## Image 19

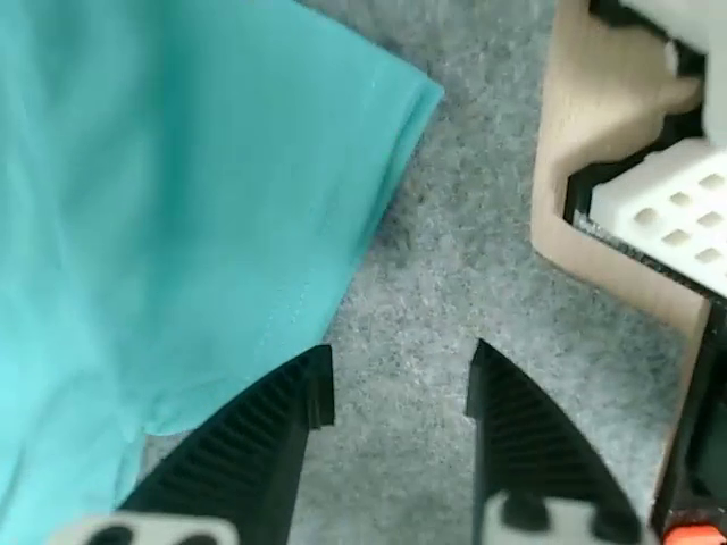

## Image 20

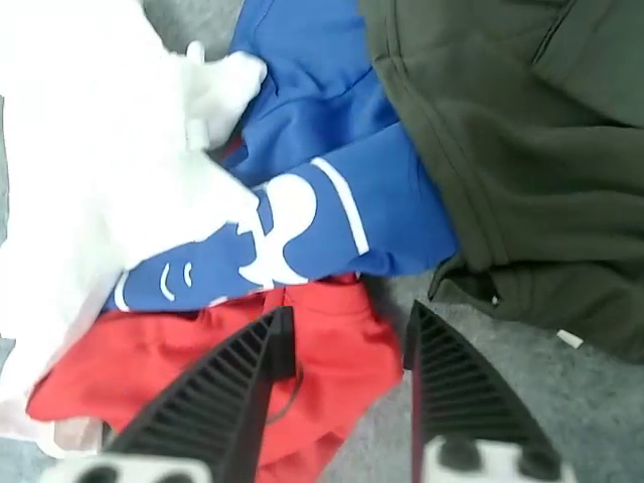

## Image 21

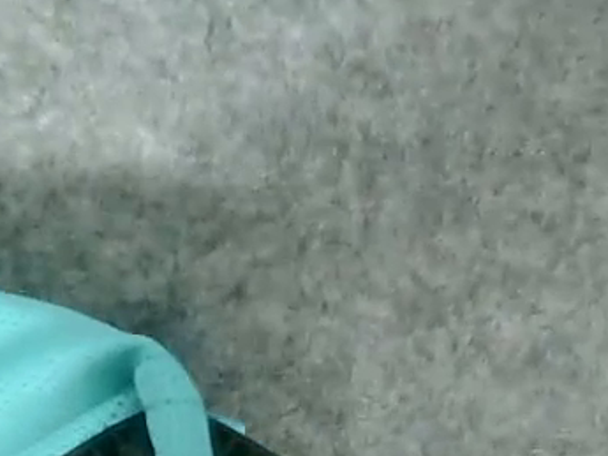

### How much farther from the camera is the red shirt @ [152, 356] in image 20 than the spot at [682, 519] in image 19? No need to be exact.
34 millimetres

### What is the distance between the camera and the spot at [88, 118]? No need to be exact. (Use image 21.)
about 146 millimetres

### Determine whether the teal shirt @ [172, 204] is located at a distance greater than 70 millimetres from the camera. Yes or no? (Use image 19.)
yes

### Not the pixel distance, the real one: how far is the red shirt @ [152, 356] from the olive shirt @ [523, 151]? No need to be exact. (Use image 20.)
about 214 millimetres

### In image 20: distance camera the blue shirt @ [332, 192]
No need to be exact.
about 216 millimetres

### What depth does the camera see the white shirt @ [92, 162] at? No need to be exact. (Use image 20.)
about 224 millimetres

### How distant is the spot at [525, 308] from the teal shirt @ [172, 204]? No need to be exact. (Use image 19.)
about 111 millimetres

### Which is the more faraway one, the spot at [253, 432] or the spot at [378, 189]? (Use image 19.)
the spot at [378, 189]

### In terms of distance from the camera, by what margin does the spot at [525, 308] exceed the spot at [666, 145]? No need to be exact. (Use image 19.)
about 22 millimetres

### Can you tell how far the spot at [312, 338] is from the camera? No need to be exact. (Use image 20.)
about 232 millimetres

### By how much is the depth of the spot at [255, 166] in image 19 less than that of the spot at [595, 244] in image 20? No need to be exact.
79 millimetres

